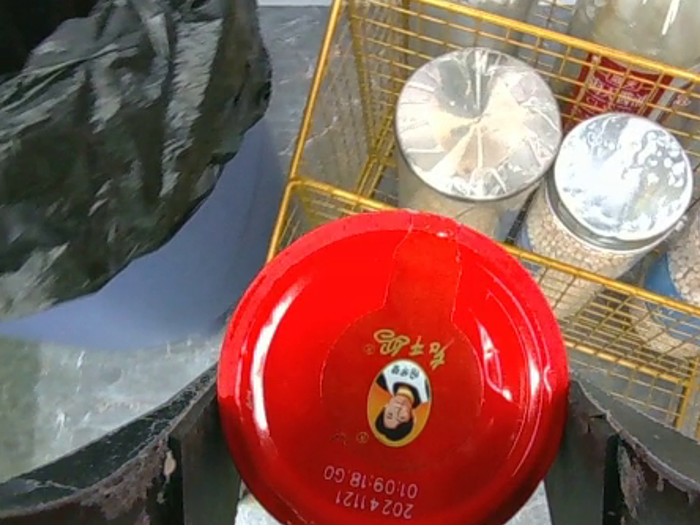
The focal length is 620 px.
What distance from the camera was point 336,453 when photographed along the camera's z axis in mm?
111

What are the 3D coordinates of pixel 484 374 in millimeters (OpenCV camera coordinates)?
(25, 21, 113)

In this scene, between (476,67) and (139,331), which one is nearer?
(476,67)

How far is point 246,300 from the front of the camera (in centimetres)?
11.7

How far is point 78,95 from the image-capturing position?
0.560 feet

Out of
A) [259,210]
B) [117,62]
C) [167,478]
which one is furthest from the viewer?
[259,210]

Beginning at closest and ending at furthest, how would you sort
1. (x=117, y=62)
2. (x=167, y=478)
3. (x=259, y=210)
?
(x=167, y=478)
(x=117, y=62)
(x=259, y=210)

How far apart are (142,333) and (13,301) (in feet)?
0.610

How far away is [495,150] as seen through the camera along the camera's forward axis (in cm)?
24.9

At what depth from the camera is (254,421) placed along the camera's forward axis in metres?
0.112

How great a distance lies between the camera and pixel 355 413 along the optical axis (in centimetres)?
11.2

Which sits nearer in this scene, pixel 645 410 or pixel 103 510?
pixel 103 510

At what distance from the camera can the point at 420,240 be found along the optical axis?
0.379 feet

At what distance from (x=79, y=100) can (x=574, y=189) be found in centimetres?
17.8

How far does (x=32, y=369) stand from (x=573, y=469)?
1.394 feet

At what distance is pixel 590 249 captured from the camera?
0.830 feet

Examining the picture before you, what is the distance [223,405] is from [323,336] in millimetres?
25

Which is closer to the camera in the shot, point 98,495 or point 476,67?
point 98,495

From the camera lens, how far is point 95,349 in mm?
439

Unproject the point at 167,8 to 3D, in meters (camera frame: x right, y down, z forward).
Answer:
(-0.050, -0.071, 0.180)

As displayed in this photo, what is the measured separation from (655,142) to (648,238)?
0.135ft

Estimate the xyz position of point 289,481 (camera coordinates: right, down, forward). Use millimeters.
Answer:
(-11, 39, 110)

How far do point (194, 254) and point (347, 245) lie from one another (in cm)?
20.4
